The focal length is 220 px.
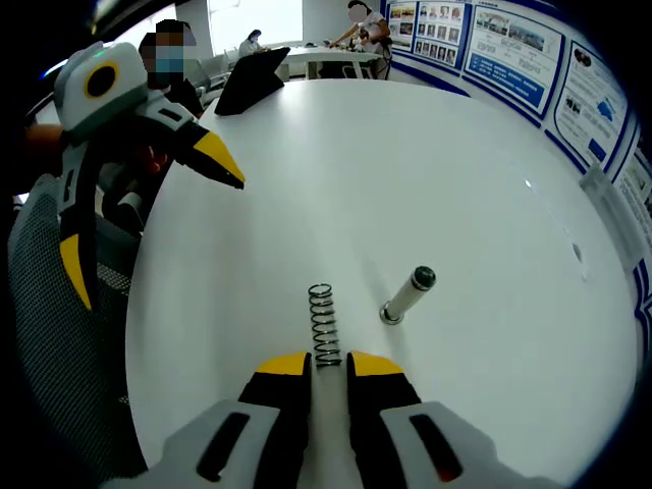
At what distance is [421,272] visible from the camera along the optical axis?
0.090 metres

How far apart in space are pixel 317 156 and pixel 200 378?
0.251 m

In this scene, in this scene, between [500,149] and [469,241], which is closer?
[469,241]

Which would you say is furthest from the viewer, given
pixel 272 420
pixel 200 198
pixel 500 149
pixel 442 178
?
pixel 500 149

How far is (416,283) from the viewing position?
9.0cm

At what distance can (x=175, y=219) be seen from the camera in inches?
7.38

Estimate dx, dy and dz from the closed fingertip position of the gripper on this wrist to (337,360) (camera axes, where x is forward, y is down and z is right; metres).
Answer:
(-0.002, 0.007, 0.001)

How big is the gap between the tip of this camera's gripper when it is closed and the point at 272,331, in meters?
0.044

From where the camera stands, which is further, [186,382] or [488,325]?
[488,325]

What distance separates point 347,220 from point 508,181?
289 mm

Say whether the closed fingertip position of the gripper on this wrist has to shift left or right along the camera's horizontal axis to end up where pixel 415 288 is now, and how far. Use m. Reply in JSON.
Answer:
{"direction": "right", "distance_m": 0.035}

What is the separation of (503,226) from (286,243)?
0.239 m

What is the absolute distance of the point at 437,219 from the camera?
0.189m

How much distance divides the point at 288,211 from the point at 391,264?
10.1 centimetres

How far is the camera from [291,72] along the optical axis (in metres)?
2.886

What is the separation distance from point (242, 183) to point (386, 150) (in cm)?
19.8

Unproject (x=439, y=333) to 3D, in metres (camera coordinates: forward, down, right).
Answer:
(0.132, 0.059, 0.079)

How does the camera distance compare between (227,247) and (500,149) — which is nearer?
(227,247)

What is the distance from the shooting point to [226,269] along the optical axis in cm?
15.8

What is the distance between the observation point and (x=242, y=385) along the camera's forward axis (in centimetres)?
11.2

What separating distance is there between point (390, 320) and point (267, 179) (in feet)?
0.598

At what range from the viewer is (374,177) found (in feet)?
0.717

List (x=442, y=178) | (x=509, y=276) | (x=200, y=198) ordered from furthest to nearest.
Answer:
(x=442, y=178) → (x=200, y=198) → (x=509, y=276)

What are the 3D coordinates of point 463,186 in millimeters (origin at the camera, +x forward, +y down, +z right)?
(220, -79, 164)

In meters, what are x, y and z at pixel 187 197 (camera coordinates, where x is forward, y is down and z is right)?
(0.206, -0.063, -0.165)

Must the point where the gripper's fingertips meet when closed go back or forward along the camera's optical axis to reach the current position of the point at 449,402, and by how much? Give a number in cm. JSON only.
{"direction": "back", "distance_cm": 2.2}

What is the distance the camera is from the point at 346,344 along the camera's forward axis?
0.130m
